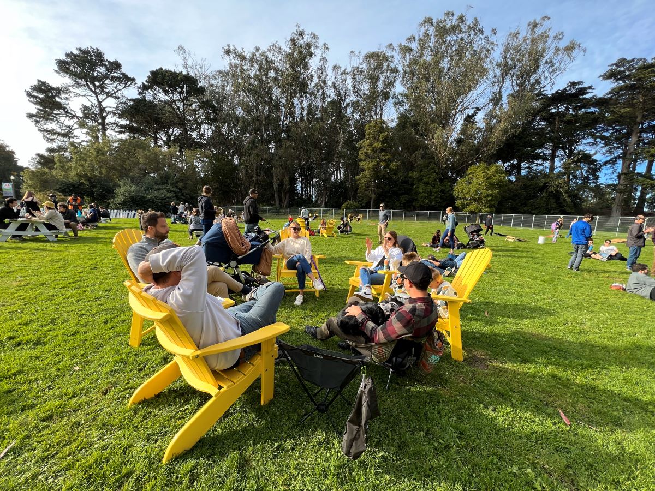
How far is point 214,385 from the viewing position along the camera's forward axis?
1852mm

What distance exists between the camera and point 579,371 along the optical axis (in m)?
2.96

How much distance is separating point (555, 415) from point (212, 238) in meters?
4.40

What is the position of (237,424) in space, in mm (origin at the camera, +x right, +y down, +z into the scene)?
(-693, 1376, 2080)

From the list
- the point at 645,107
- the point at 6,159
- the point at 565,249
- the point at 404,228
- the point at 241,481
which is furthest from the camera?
the point at 6,159

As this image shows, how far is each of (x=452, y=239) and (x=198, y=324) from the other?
10207 mm

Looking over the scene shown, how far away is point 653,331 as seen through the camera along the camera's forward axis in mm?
3945

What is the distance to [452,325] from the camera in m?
3.11

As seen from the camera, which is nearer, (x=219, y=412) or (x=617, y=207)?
(x=219, y=412)

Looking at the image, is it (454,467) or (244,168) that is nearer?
(454,467)

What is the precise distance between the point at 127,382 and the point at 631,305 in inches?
313

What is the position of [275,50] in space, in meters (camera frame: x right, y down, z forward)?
(-6.27, -23.47, 32.59)

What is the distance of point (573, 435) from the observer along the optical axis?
6.89 feet

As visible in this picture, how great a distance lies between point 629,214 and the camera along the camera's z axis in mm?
33656

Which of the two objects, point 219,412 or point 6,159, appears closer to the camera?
point 219,412

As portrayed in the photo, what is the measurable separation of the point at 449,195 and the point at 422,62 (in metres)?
16.0

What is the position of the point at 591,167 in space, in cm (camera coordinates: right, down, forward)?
(3314, -984, 3403)

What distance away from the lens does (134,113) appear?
31.8 meters

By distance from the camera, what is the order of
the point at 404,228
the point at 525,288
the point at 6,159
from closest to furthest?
the point at 525,288, the point at 404,228, the point at 6,159

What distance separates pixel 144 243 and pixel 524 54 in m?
44.2

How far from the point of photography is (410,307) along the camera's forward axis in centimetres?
231

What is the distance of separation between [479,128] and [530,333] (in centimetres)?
3502

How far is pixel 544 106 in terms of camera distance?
35531 millimetres
